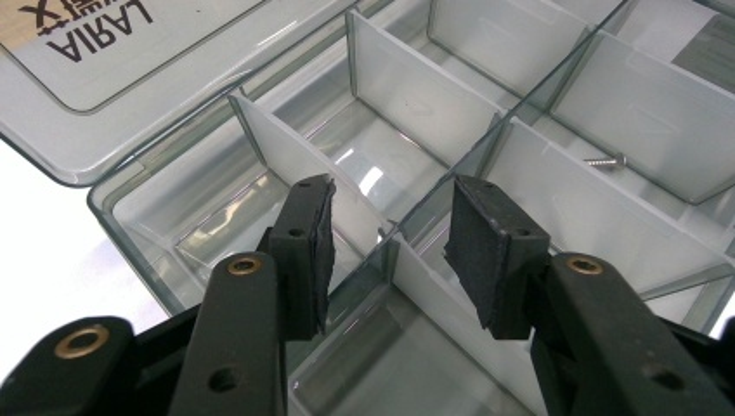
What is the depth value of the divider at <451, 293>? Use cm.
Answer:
9.0 cm or so.
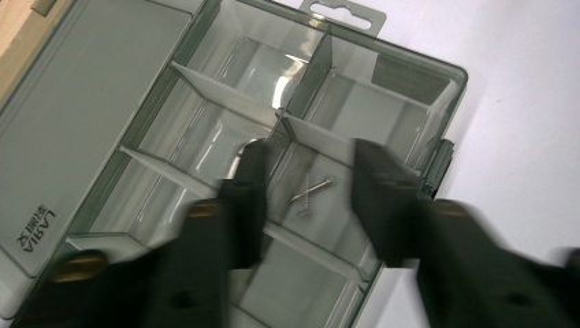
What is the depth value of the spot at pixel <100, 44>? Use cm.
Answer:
20.1 cm or so.
